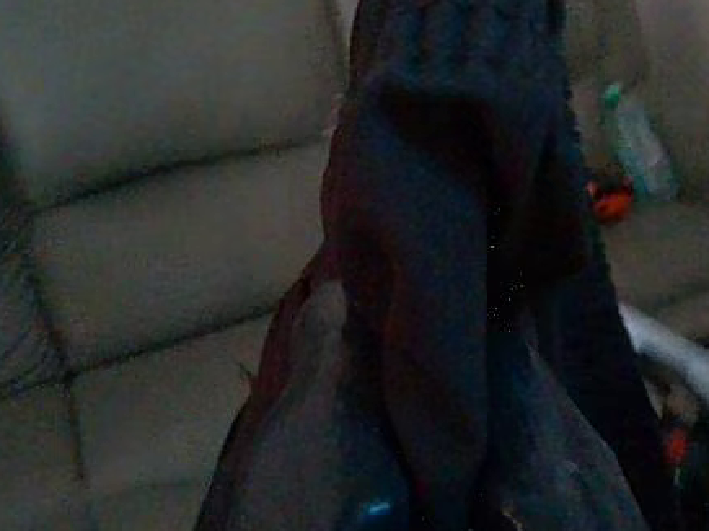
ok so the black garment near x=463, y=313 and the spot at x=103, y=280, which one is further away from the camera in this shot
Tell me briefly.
The spot at x=103, y=280 is further.
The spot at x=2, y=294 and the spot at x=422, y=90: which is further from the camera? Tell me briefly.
I think the spot at x=2, y=294.
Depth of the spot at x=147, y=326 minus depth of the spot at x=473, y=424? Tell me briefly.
by 33.1 in
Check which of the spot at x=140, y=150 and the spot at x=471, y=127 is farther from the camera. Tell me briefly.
The spot at x=140, y=150.
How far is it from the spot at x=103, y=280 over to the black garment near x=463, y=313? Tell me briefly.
They're about 35.5 in apart.
